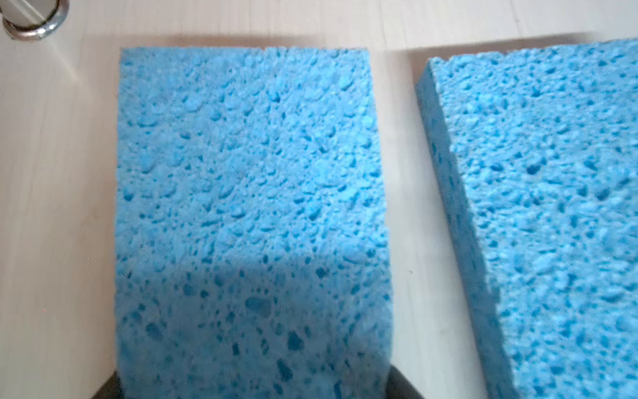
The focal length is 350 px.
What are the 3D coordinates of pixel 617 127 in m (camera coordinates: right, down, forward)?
(0.094, -0.022, 0.130)

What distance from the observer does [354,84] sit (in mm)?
102

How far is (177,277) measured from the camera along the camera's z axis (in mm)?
83

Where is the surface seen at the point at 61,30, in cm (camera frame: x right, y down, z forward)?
(-11.8, -7.3, 13.8)

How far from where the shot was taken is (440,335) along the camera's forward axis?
12.2cm

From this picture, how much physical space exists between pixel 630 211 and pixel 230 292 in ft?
0.40

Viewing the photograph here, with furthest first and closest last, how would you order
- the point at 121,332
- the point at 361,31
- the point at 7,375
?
the point at 361,31
the point at 7,375
the point at 121,332

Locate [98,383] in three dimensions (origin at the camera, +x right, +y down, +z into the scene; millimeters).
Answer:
(-72, 57, 104)

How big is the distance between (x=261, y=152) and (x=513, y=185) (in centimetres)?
8.1

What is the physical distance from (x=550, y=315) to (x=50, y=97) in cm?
19.2

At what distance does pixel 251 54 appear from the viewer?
9.7 cm

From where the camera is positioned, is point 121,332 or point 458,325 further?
point 458,325

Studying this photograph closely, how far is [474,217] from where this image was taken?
0.12 metres

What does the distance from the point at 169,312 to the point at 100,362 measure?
0.05 m

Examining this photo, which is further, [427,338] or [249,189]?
[427,338]

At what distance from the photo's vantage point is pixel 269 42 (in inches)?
5.75

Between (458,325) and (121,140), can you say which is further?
(458,325)

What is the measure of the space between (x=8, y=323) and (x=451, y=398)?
0.486 feet

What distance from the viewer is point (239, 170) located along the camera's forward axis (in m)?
0.09

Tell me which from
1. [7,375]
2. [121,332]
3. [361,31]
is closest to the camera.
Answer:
[121,332]

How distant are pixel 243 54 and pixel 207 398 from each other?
8.5 centimetres

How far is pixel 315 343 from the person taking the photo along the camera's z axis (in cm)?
8.6

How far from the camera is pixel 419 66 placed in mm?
149
